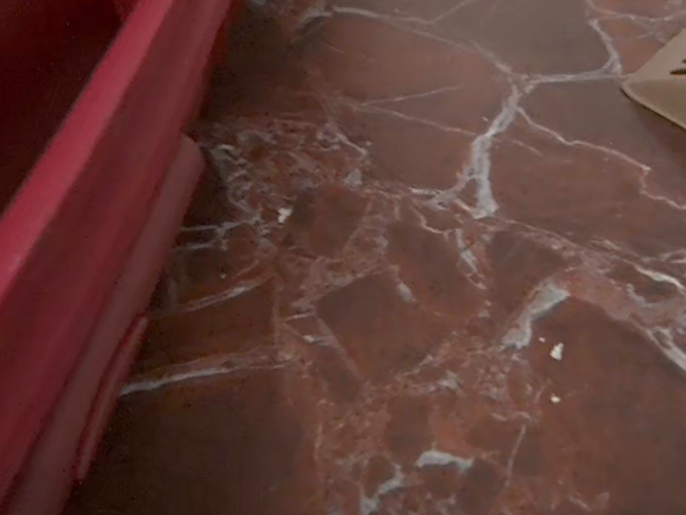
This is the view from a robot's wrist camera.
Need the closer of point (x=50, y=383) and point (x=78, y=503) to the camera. Point (x=50, y=383).
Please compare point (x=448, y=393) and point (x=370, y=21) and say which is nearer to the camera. Point (x=448, y=393).
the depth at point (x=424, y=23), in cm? Roughly 31.6 centimeters.
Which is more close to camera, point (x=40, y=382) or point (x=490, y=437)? Point (x=40, y=382).
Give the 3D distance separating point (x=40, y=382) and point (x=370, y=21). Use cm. Roughly 24.0 centimeters.
